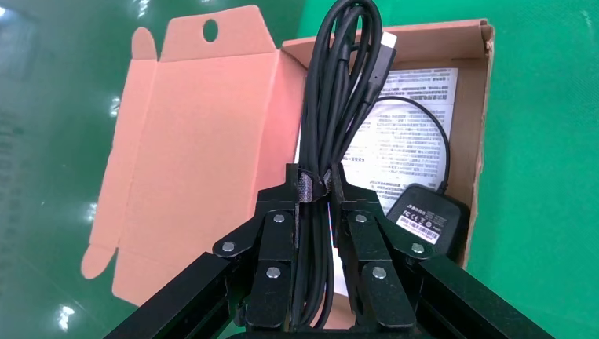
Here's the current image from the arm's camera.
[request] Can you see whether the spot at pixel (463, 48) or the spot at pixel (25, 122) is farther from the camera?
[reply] My answer is the spot at pixel (25, 122).
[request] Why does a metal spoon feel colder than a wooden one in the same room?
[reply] Metal conducts heat away from your hand faster than wood does, so it feels colder even at the same temperature.
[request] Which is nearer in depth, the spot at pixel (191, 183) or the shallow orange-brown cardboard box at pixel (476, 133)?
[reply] Pretty sure it's the shallow orange-brown cardboard box at pixel (476, 133).
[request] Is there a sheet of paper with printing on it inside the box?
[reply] Yes, a white sheet with printed text is lying in the box.
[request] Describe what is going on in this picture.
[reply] A black gripper is holding a bundled black cable above an open cardboard box that contains a printed paper and a black power adapter, on a green surface.
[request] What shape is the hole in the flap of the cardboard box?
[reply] The hole in the flap is round.
